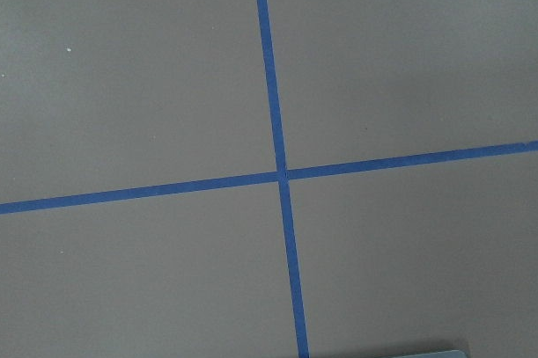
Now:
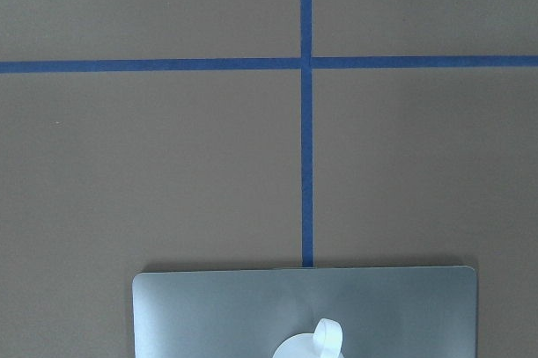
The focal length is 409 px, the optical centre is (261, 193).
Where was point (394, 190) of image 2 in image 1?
[377, 283]
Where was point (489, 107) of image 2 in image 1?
[455, 198]
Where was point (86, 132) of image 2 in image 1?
[89, 258]
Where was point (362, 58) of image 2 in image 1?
[332, 166]
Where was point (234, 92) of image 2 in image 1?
[220, 208]
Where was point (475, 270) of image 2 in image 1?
[466, 352]
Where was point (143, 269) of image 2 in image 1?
out of view
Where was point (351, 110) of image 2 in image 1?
[328, 213]
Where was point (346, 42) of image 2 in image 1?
[316, 153]
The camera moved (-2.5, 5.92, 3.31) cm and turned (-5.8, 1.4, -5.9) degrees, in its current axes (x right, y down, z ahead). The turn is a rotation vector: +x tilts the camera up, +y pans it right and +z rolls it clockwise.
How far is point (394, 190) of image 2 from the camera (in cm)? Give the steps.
Match in image 1: (377, 283)
Lens distortion: small
Corrected for the turn = (377, 283) rotated by (5.8, -1.4, 5.9) degrees = (357, 251)
Shift in y = 251 - 190 = 61 px
Pixels from centre = 251 - 193 = 58 px
Depth = (focal length * move down - pixels from centre * move ahead) / shift = (409 * 5.92 - 58 * 3.31) / 61 = (2421.28 - 191.98) / 61 = 2229.3 / 61 = 36.5 cm
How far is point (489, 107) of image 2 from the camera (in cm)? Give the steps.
Match in image 1: (455, 198)
Lens distortion: small
Corrected for the turn = (455, 198) rotated by (5.8, -1.4, 5.9) degrees = (444, 176)
Shift in y = 176 - 107 = 69 px
Pixels from centre = 176 - 193 = -17 px
Depth = (focal length * move down - pixels from centre * move ahead) / shift = (409 * 5.92 - (-17) * 3.31) / 69 = (2421.28 - (-56.27)) / 69 = 2477.55 / 69 = 35.9 cm
